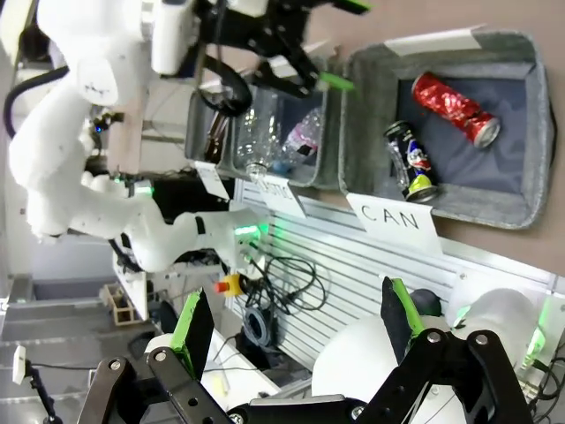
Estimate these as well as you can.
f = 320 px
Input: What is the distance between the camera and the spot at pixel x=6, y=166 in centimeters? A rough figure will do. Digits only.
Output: 375
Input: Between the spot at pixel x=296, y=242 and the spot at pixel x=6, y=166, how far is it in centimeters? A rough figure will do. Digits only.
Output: 541
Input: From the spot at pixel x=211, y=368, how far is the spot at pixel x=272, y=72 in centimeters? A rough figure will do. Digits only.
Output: 106
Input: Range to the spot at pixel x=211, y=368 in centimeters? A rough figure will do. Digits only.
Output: 107
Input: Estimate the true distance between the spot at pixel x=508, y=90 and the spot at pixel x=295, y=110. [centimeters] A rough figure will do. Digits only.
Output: 43
